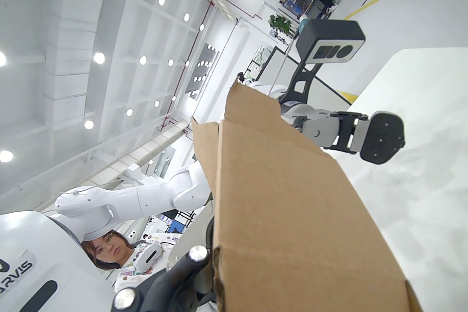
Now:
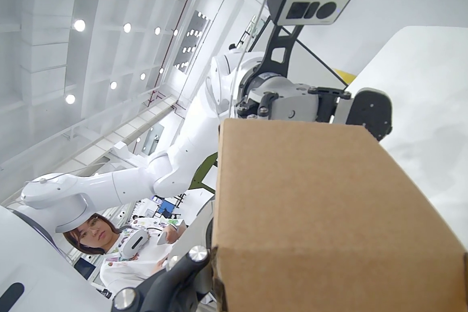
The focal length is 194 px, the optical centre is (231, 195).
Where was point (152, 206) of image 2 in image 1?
[162, 226]
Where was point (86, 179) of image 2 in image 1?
[114, 192]
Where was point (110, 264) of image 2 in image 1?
[124, 278]
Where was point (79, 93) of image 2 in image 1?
[97, 119]
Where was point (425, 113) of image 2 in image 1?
[424, 123]
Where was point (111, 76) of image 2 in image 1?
[128, 104]
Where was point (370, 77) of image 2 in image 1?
[371, 96]
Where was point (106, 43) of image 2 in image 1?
[123, 74]
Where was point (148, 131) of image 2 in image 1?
[160, 154]
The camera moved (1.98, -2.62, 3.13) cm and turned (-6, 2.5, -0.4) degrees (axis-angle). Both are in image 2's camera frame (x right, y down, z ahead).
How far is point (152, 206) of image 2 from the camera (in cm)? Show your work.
Match in image 1: (162, 226)
Lens distortion: small
With the camera's turn undone = (162, 226) rotated by (6, -2.5, 0.4) degrees = (153, 205)
Shift in x = 153 - 152 = 1 px, too small to triangulate
Estimated depth ≈ 518.1 cm
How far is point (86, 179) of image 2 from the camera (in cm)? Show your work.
Match in image 1: (114, 192)
Lens distortion: too large to triangulate
Estimated depth ≈ 46.9 cm
